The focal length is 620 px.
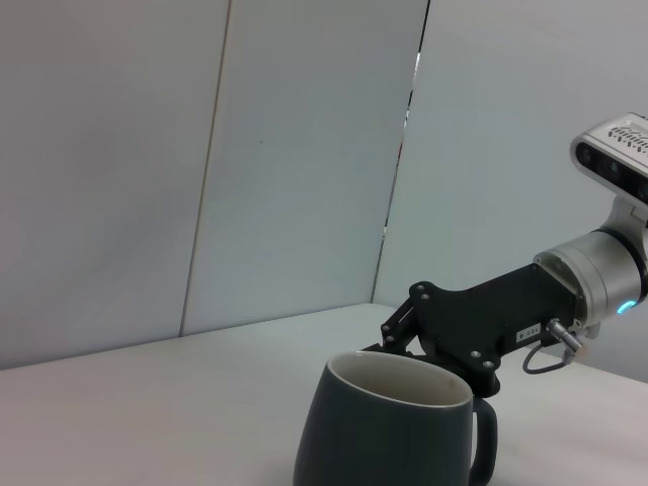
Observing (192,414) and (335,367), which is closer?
(335,367)

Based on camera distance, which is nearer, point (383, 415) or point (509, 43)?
point (383, 415)

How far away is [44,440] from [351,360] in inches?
7.84

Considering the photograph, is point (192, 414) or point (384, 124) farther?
point (384, 124)

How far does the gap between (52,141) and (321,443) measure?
318mm

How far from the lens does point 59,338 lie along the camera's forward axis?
0.52m

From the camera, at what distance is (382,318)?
0.88 m

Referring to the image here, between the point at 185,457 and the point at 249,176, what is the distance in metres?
0.34

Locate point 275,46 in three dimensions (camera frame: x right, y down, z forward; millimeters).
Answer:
(-43, -210, 650)

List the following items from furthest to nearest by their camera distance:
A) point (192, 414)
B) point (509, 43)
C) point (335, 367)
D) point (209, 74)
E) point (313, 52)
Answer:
point (509, 43)
point (313, 52)
point (209, 74)
point (192, 414)
point (335, 367)

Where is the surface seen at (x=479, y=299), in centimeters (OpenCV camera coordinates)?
(10.8, 3.6, 41.2)

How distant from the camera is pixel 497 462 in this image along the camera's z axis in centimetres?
45.7

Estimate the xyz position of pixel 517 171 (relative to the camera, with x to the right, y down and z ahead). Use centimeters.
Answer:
(28.2, -10.4, 87.4)

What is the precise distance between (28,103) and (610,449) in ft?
1.75

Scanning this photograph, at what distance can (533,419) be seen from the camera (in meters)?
0.56

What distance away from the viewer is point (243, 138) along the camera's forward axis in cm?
64.1

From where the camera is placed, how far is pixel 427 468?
0.28 meters

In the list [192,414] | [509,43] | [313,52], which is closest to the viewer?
[192,414]

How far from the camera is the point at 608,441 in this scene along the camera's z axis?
537 millimetres

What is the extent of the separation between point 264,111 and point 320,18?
136 millimetres

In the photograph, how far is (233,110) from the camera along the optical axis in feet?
2.03

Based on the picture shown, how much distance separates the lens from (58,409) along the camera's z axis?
0.43m

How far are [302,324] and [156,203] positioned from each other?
280 millimetres
